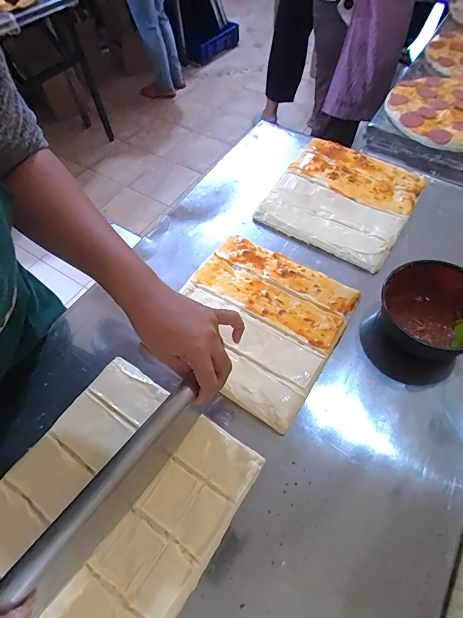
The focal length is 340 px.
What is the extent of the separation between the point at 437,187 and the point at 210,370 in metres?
0.62

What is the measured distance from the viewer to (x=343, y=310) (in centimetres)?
51.8

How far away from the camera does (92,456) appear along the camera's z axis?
1.359ft

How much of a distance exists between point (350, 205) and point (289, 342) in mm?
315

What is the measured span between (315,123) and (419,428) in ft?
4.50

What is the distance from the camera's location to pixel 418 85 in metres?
0.84

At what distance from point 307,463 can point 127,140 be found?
7.008 feet

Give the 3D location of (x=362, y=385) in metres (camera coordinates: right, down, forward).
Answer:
(0.183, 0.107, 0.477)

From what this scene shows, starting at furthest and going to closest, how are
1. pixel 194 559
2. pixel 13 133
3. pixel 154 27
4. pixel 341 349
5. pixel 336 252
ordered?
pixel 154 27, pixel 336 252, pixel 341 349, pixel 194 559, pixel 13 133

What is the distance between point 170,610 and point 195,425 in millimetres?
179

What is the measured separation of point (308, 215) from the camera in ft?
2.02

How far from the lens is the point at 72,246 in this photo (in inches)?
14.18

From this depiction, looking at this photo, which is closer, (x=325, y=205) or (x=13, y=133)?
(x=13, y=133)

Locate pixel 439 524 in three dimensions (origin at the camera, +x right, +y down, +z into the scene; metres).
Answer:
(0.234, 0.242, 0.384)

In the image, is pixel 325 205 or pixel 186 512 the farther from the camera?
pixel 325 205

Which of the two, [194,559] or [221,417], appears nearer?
[194,559]

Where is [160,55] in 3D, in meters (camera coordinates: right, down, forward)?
(-0.435, -1.543, 2.081)

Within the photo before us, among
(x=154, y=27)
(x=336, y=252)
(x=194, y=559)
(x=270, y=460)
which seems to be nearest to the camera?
(x=194, y=559)

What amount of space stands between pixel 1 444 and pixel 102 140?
6.925ft

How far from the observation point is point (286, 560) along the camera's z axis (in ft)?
1.22

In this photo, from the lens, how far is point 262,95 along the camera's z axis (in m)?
2.31

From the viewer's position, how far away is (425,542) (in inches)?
14.84

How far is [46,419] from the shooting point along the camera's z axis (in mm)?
458
